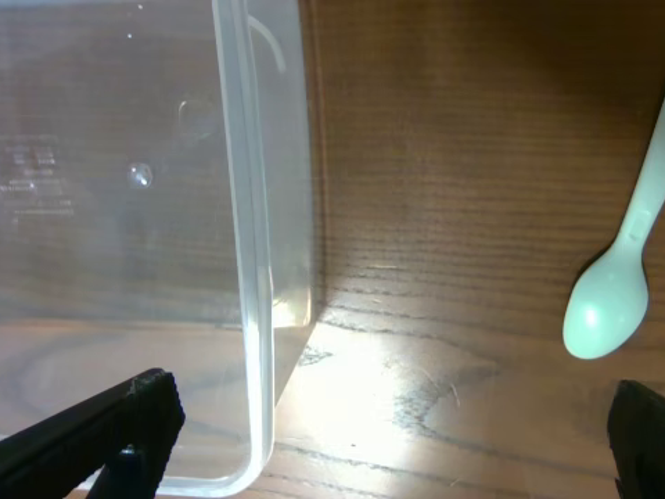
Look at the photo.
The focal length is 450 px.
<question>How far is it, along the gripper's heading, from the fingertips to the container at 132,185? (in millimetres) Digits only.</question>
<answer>142</answer>
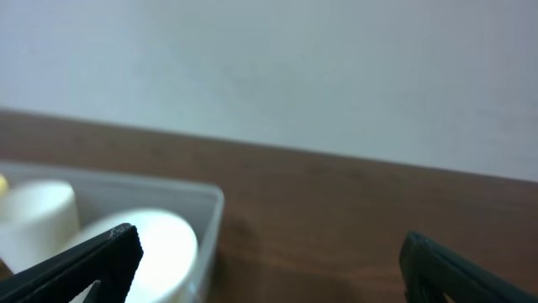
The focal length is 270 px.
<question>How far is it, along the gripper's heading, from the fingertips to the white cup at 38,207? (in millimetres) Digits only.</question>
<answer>152</answer>
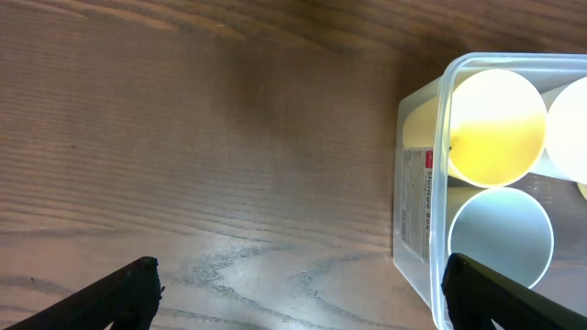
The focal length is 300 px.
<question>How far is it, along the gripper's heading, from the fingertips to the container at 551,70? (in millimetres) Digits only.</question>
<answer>132</answer>
